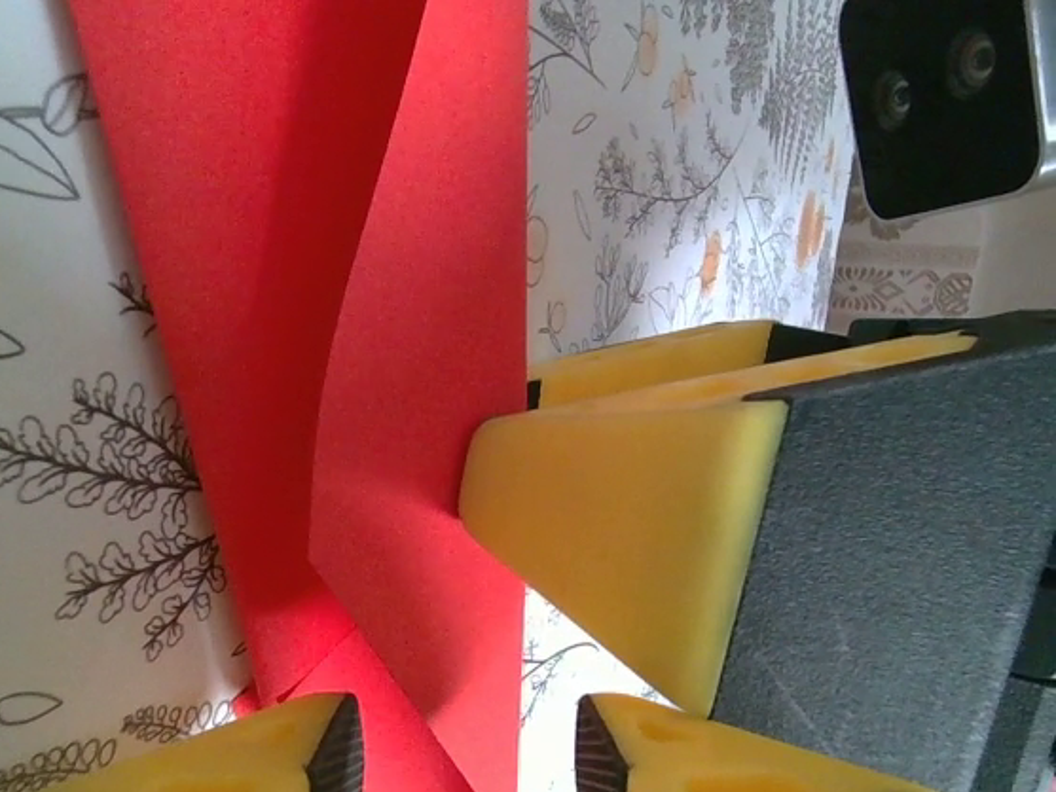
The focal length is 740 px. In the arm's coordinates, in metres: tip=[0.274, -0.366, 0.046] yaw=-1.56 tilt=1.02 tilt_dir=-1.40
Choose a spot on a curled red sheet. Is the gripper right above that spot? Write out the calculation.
Curled red sheet: at (279, 226)
Going straight down, the gripper lands at: (391, 695)
Error right in the image ≈ -0.002 m
Error up in the image ≈ 0.061 m
Image right, in the arm's axes = (cos(yaw), sin(yaw)) = (cos(-1.56), sin(-1.56)) = (0.011, -1.000)
Image up, in the arm's axes = (-sin(yaw), cos(yaw)) = (1.000, 0.011)
Move = error right × image right + error up × image up = -0.002 × (0.011, -1.000) + 0.061 × (1.000, 0.011) = (0.061, 0.003) m
Goal = tip + move = (0.274, -0.366) + (0.061, 0.003) = (0.335, -0.363) m
Length of the move = √(0.061² + 0.003²) = 0.061 m
Lined up (within 0.02 m)? 0.061 ≥ 0.02, so no
